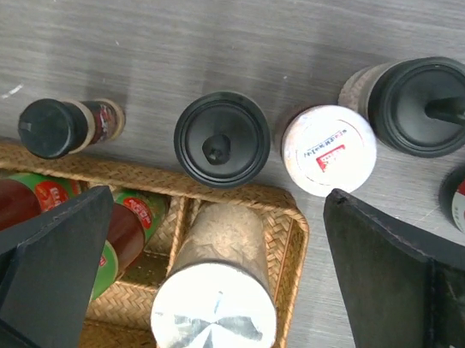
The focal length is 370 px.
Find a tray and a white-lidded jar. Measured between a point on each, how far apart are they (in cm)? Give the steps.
Tray: pixel (116, 328), depth ≈ 37.1 cm
White-lidded jar: pixel (328, 138), depth ≈ 24.1 cm
Offset in the image plane ≈ 25.8 cm
Depth offset = 37.1 - 24.1 = 13.0 cm
Straight-line distance = √(offset in the image plane² + depth offset²) = √(25.8² + 13.0²) = 28.9 cm
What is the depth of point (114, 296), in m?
0.373
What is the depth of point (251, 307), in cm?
19.7
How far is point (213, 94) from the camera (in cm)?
23.1
